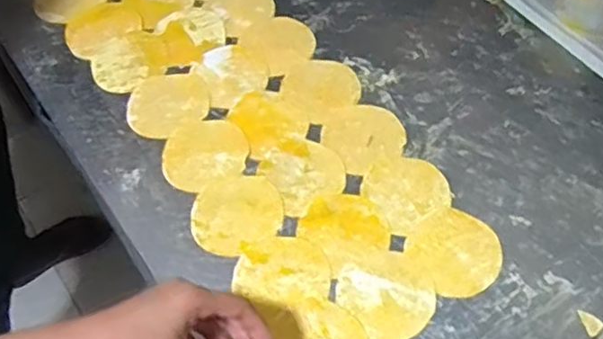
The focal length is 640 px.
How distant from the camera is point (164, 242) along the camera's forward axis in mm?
602

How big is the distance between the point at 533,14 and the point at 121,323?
1.820 feet

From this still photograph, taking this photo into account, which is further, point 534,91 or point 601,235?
point 534,91

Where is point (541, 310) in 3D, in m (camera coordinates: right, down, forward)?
(0.204, 0.120, 0.537)

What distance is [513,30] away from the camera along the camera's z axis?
2.271ft

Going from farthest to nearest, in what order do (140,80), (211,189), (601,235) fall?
(140,80), (211,189), (601,235)

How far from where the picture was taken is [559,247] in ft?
1.85

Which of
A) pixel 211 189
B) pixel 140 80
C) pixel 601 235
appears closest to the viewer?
pixel 601 235

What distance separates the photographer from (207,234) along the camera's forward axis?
23.68 inches

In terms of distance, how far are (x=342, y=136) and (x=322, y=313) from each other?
181 mm

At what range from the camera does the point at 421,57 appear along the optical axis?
686 millimetres

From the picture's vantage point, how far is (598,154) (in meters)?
0.61

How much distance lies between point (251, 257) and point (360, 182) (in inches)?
4.94

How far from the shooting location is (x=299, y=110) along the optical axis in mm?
661

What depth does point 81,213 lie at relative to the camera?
4.986 ft

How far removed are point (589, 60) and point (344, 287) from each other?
1.234 feet

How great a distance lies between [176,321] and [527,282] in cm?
30.0

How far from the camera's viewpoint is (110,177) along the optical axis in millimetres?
643

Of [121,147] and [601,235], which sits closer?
[601,235]

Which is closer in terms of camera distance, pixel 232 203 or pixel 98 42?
pixel 232 203

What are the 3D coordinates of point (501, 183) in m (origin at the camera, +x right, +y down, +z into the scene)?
(0.192, 0.014, 0.601)

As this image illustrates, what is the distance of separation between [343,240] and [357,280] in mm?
40

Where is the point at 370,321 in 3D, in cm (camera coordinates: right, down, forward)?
(6.0, 12.9, 54.7)
